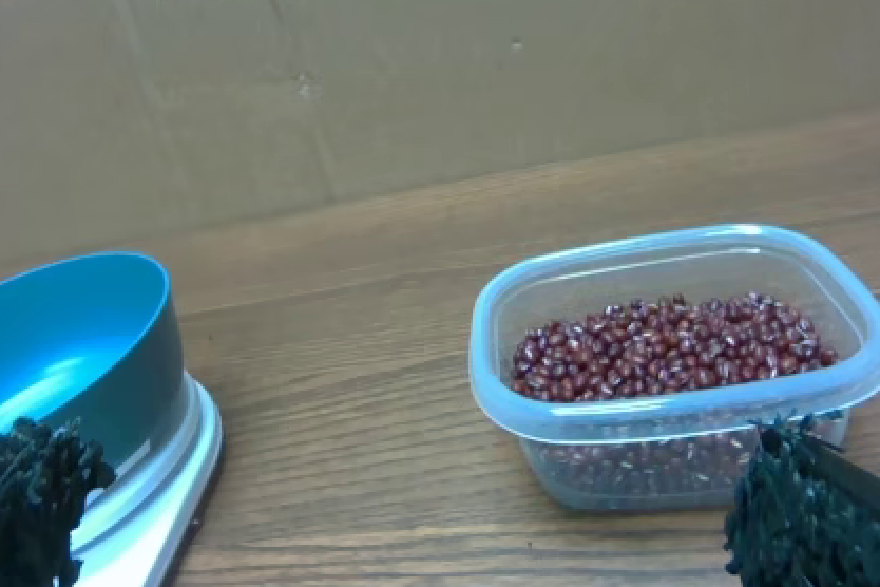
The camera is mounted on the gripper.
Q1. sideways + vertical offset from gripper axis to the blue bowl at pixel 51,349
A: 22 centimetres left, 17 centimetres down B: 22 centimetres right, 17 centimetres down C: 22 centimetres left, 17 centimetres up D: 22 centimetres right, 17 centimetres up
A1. A

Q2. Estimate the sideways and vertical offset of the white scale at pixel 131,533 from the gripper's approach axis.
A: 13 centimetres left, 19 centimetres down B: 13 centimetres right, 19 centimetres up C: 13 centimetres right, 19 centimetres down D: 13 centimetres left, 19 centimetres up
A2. A

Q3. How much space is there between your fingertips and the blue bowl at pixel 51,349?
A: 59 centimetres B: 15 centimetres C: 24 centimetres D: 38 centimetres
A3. D

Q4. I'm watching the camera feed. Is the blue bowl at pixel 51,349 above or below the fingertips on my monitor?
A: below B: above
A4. B

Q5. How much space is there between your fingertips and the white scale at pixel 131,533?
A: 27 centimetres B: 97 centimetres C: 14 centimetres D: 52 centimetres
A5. A

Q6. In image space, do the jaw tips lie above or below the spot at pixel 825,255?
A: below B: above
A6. A

